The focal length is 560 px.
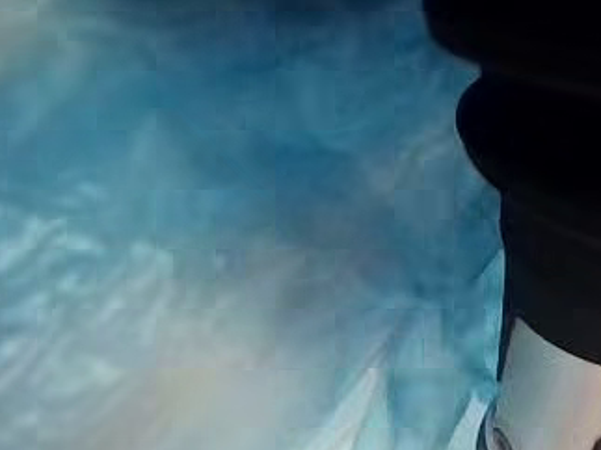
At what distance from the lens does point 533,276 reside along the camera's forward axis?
0.238 feet

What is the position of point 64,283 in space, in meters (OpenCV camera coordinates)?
(-0.060, 0.015, 0.160)

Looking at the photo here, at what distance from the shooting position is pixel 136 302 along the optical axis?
0.530 ft

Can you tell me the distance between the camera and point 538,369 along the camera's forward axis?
85mm

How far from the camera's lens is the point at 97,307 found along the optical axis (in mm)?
160

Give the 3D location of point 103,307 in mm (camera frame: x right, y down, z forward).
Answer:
(-51, 22, 161)

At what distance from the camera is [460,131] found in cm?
7.1

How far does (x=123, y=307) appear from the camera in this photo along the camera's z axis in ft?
0.53

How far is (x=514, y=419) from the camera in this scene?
0.313 ft

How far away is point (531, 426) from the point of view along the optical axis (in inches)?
3.66

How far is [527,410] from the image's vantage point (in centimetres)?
9.2

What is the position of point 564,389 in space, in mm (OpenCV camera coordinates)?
(42, 26, 83)
